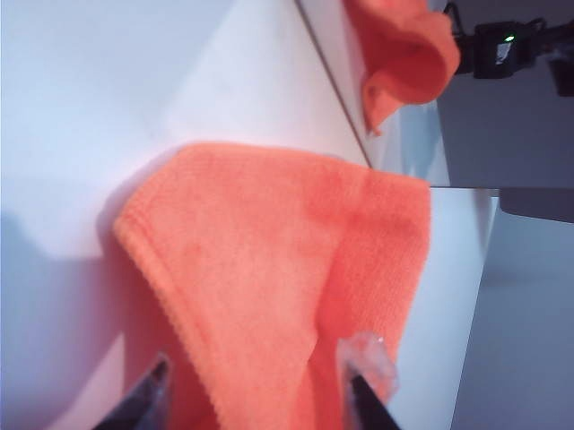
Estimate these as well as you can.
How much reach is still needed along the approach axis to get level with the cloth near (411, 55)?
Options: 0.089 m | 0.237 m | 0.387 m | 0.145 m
0.237 m
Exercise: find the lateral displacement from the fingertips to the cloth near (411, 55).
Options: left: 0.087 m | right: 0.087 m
right: 0.087 m
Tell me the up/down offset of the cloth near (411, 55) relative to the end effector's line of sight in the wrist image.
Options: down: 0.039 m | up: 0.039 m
up: 0.039 m
